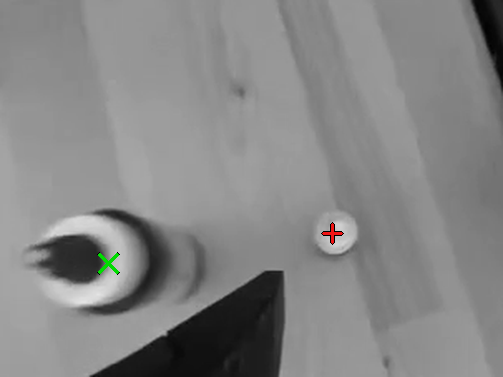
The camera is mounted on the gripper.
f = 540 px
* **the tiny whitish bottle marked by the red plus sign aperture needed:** 1.7 cm
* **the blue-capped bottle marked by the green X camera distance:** 15.0 cm
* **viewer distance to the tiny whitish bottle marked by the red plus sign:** 21.6 cm
